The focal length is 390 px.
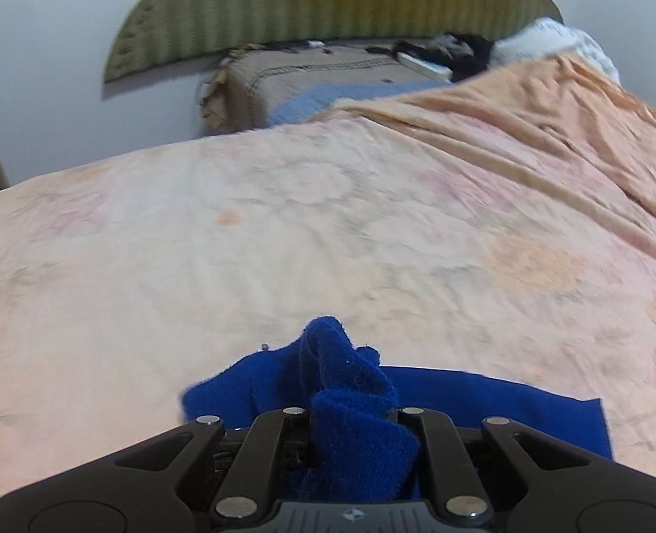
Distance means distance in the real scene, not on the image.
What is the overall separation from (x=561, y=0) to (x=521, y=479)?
234.7cm

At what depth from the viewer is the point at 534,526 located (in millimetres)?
46

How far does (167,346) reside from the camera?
0.270 meters

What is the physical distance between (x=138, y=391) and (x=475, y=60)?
1.043 m

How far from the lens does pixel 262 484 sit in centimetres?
6.3

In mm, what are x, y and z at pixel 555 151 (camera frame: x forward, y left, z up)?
(472, -323, 172)

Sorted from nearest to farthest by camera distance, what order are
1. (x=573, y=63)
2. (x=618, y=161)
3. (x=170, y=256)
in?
(x=170, y=256) → (x=618, y=161) → (x=573, y=63)

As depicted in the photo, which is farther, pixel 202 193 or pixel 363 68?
pixel 363 68

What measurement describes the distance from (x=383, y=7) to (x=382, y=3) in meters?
0.013

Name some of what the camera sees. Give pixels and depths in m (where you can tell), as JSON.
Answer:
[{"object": "blue knit garment", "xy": [357, 405]}, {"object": "pink bedsheet", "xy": [304, 243], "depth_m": 0.354}]

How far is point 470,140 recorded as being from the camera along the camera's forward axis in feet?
1.593

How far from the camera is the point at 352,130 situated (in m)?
0.537

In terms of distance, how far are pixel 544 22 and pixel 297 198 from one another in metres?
0.665

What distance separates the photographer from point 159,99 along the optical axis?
1.133 metres

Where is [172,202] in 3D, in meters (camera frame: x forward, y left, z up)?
(0.406, 0.174, 0.074)

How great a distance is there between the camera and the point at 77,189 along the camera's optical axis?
439 mm

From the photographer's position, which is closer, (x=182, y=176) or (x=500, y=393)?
(x=500, y=393)

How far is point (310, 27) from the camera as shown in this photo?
116.5 centimetres
